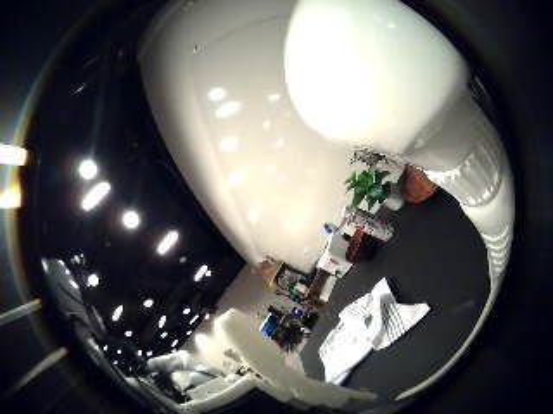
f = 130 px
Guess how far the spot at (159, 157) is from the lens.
Its depth is about 2.280 metres.

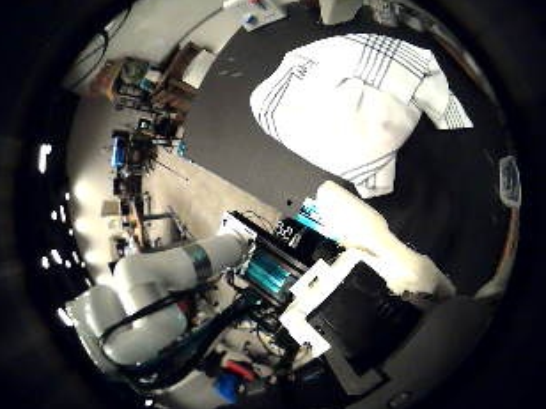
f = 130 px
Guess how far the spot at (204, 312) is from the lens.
Its depth is about 1.717 metres.

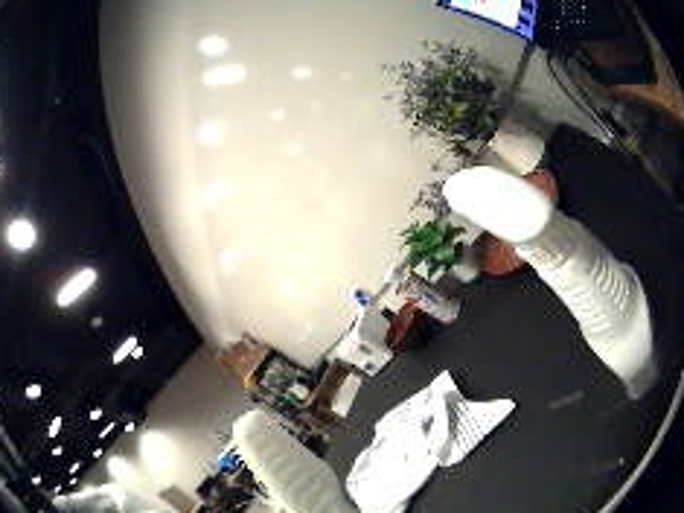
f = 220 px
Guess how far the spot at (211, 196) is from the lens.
Its depth is about 1.205 metres.

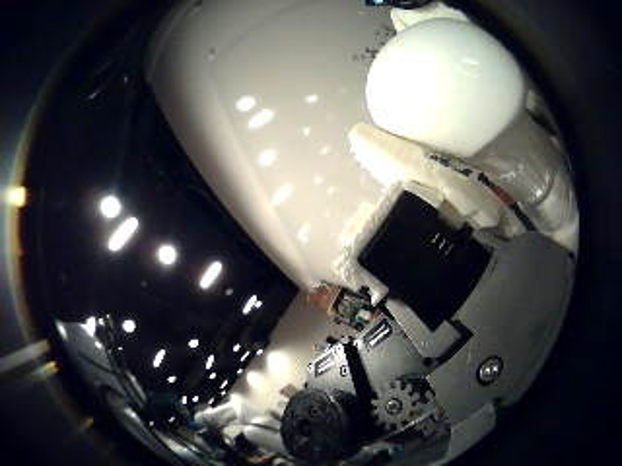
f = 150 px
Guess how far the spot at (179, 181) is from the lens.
Its depth is about 2.369 metres.

